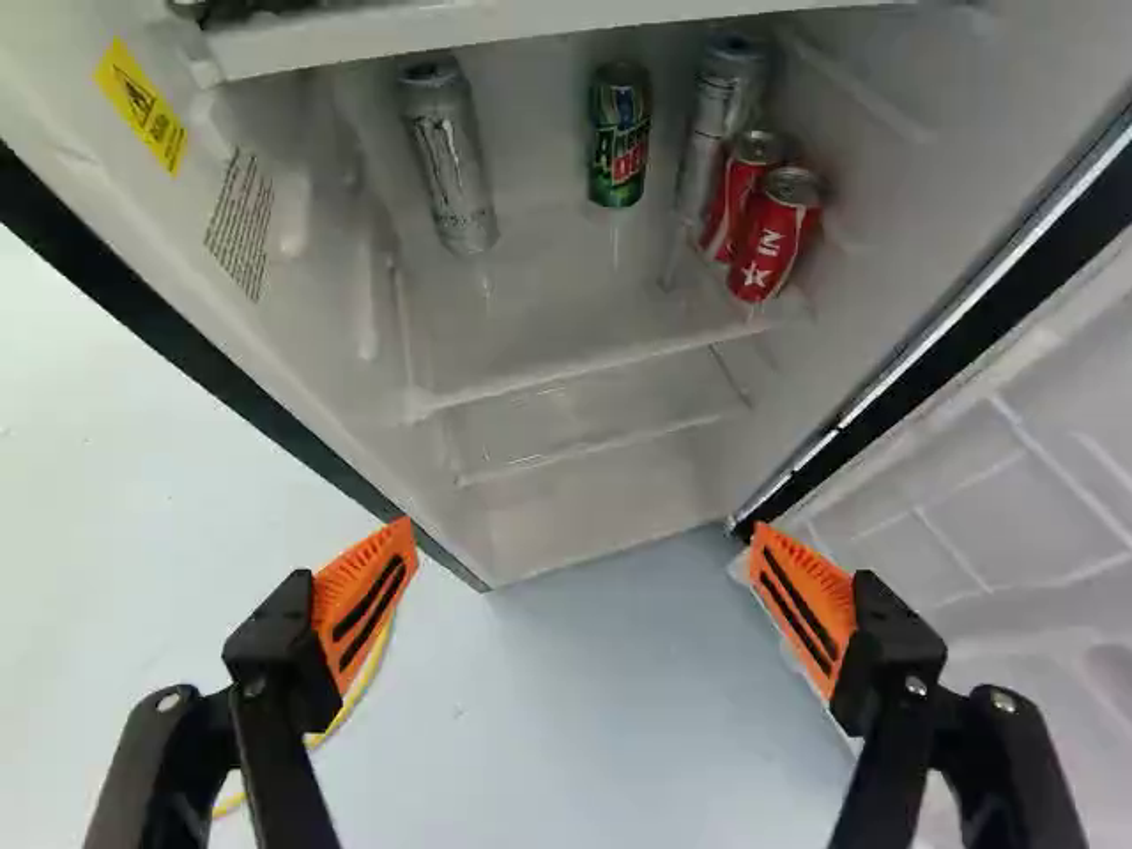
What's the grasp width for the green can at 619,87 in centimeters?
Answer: 5.6
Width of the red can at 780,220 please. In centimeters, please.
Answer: 5.7
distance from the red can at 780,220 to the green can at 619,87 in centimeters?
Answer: 20.2
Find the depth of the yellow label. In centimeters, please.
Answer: 13.1
